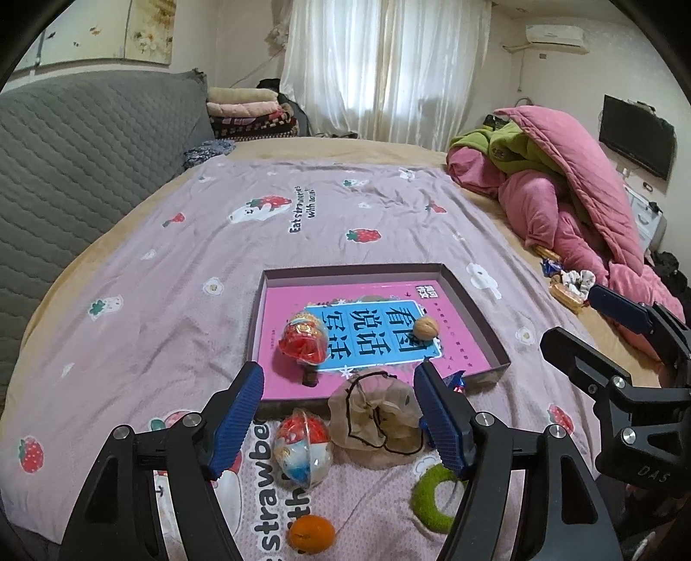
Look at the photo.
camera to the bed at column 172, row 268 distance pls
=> 0.419 m
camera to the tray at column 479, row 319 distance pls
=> 0.341 m
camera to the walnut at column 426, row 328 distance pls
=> 0.322 m
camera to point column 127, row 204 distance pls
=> 0.651 m
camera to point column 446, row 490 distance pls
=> 0.195 m
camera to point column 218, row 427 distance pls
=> 0.072 m
